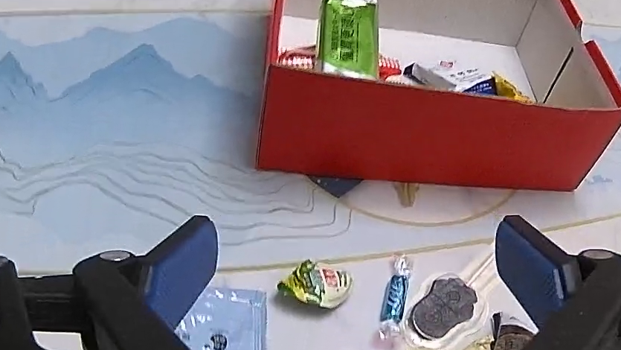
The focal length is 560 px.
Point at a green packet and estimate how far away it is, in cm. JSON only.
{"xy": [311, 283], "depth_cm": 34.3}
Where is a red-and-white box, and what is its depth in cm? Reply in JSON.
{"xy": [489, 10], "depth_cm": 58.1}
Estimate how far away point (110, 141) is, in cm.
40.8
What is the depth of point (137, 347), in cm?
6.8
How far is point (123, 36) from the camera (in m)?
0.498
